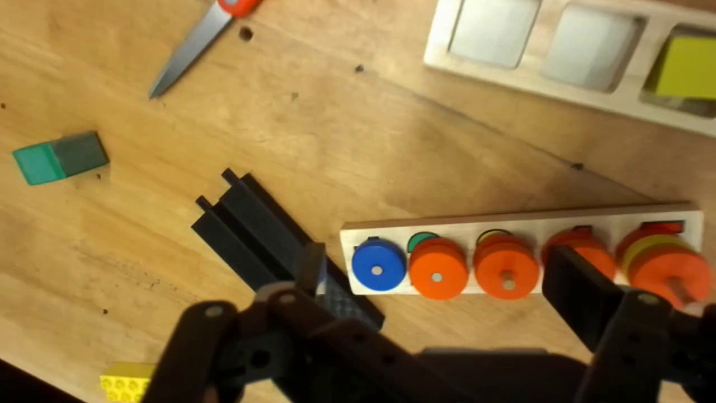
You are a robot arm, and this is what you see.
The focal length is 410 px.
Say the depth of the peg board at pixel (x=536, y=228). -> Approx. 25.0 cm.
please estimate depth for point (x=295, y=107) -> Approx. 27.1 cm.
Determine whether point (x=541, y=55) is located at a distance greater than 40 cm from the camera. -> No.
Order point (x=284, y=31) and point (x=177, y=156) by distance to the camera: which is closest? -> Point (x=284, y=31).
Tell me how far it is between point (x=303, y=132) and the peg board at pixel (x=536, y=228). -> Approx. 16.1 cm.
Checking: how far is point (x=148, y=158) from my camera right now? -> Approx. 31.4 cm.
